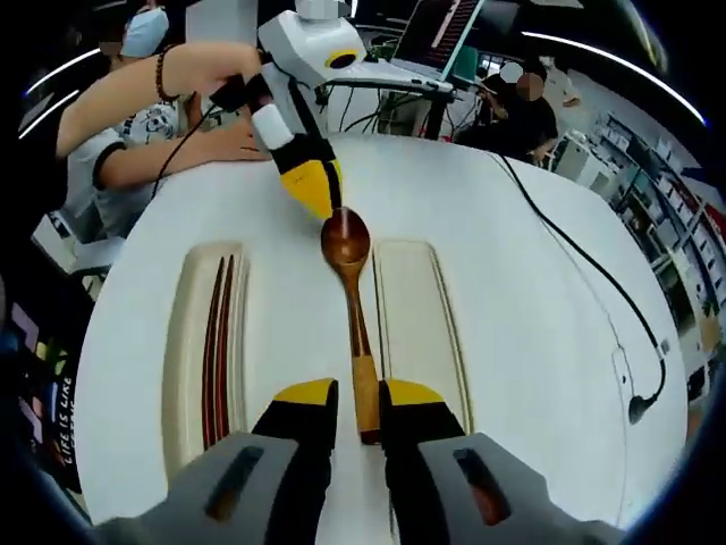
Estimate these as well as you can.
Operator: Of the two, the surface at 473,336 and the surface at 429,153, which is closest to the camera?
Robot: The surface at 473,336.
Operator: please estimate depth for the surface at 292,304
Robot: 161 mm.
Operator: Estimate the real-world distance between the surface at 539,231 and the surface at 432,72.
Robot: 302 mm.
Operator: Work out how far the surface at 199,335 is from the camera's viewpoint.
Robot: 136 mm.
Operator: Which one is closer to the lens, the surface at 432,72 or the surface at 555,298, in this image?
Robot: The surface at 555,298.
